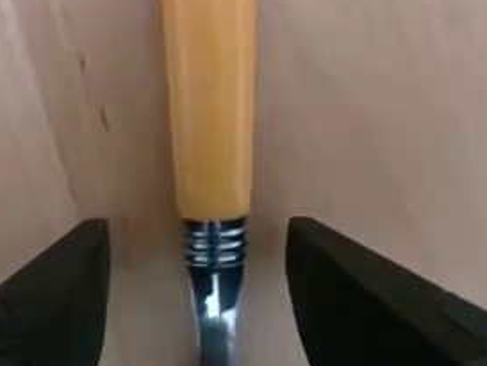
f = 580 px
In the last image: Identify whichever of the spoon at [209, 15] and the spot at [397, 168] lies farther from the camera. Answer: The spot at [397, 168].
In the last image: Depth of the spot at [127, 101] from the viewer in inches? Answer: Around 3.7 inches.
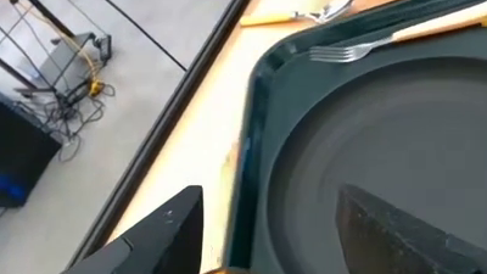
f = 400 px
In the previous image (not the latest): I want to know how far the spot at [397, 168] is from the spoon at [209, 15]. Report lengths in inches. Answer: Around 1.8 inches.
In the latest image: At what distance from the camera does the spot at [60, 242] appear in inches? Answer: Around 84.2 inches.
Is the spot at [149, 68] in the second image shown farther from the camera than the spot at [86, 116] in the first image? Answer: Yes.
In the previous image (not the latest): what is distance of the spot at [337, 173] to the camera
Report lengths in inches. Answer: Around 4.2 inches.
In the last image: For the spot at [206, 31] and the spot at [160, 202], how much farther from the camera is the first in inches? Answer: Around 85.6 inches.
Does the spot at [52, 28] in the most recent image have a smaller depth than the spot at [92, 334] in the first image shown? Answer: No.
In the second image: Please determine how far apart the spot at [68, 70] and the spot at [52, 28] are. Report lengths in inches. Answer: Around 26.4 inches.
